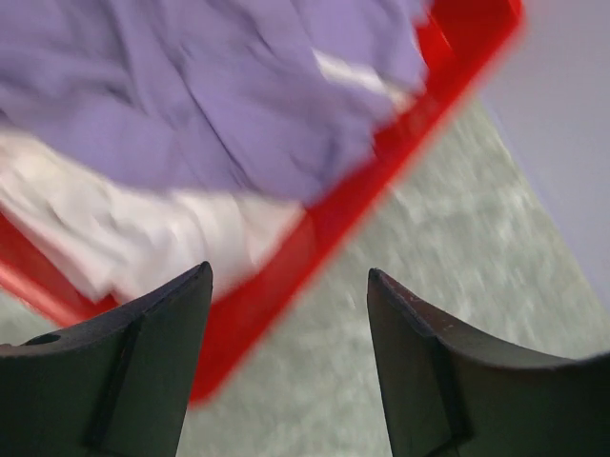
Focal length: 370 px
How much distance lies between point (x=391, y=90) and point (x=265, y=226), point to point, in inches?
6.3 inches

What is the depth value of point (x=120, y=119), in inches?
10.0 inches

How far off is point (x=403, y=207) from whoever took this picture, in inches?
15.6 inches

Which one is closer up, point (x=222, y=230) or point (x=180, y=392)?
point (x=180, y=392)

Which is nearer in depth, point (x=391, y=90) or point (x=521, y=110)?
point (x=391, y=90)

